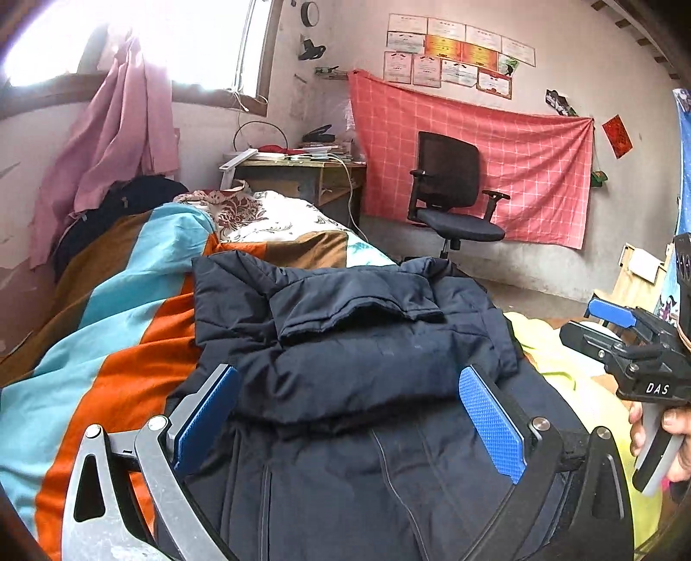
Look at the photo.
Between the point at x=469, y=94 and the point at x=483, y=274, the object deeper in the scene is the point at x=483, y=274.
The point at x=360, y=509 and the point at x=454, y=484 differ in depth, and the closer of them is the point at x=360, y=509.
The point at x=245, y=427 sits 25.2 cm from the camera.
